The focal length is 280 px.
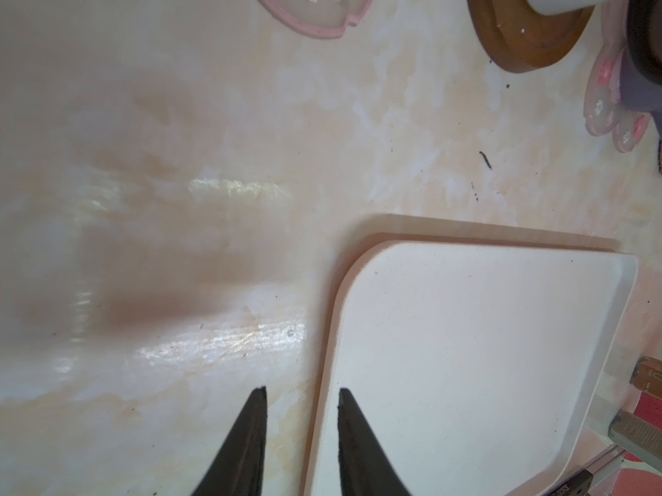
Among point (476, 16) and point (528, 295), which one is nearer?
point (476, 16)

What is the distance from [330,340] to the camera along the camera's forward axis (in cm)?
14.0

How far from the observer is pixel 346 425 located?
7.7cm

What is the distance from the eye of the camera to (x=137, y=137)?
8.6 centimetres

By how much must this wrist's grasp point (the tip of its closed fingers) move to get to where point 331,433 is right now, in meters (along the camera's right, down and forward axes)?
(0.009, 0.052, 0.068)

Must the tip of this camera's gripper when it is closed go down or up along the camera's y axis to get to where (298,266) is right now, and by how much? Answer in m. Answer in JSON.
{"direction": "up", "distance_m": 0.041}

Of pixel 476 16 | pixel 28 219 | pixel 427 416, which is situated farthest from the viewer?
pixel 427 416

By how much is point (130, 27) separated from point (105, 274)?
0.249 feet

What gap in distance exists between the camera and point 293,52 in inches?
4.19

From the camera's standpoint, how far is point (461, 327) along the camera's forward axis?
20.8cm

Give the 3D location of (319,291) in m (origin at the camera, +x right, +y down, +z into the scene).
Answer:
(-0.007, 0.020, 0.140)

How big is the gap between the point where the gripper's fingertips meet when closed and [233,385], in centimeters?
4.9

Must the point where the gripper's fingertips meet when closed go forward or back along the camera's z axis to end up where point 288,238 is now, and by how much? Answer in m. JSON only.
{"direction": "forward", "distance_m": 0.029}

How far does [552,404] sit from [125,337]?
1.374 feet

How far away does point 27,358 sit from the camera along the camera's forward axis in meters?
0.084

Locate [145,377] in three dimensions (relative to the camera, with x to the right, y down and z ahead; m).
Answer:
(-0.075, 0.049, 0.105)

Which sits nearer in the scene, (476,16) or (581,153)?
(476,16)

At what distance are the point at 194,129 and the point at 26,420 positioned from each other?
0.113 meters

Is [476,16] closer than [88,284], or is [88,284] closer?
[88,284]

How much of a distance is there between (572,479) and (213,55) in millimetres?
672

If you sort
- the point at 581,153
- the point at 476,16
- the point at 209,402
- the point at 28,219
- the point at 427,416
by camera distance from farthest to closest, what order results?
1. the point at 581,153
2. the point at 427,416
3. the point at 476,16
4. the point at 209,402
5. the point at 28,219

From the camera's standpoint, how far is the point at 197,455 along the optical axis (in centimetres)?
12.5

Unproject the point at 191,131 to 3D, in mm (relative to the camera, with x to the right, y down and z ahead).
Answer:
(-50, -39, 94)

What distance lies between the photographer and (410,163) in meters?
0.151

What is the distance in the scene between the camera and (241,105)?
10.1 centimetres

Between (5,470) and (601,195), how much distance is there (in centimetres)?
42.0

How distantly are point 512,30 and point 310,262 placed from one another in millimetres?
153
